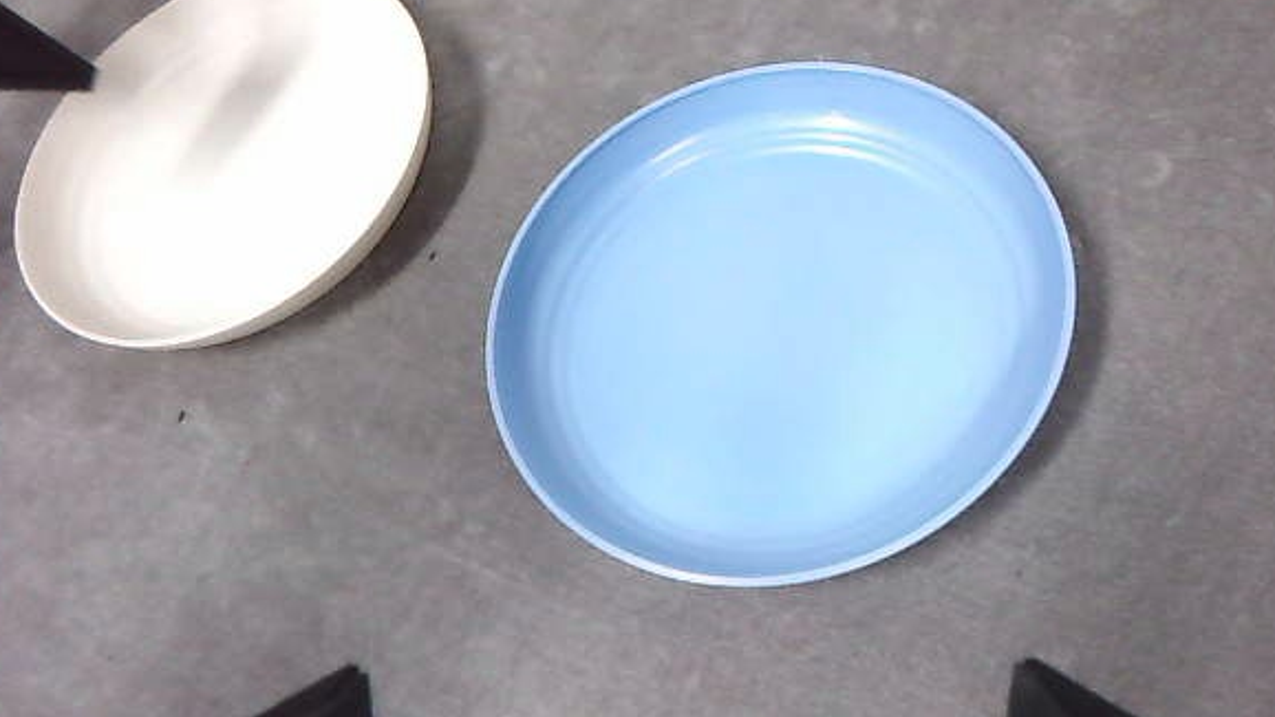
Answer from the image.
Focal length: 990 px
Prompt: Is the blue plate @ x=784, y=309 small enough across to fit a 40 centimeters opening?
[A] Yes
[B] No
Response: [A] Yes

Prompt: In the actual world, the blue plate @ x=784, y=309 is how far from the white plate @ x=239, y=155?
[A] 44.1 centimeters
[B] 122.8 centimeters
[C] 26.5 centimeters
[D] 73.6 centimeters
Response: [C] 26.5 centimeters

